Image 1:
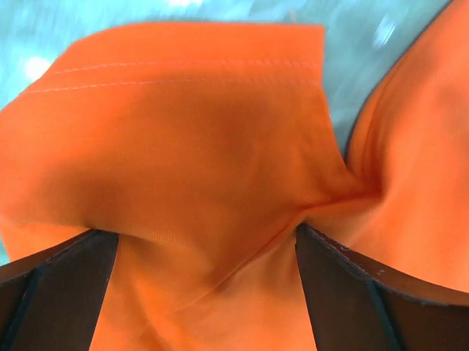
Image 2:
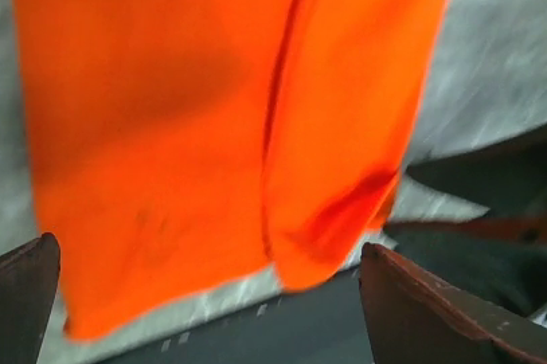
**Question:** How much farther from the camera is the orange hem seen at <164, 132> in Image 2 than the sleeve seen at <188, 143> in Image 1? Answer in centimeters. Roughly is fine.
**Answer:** 7cm

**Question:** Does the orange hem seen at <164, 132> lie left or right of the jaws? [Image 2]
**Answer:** Left

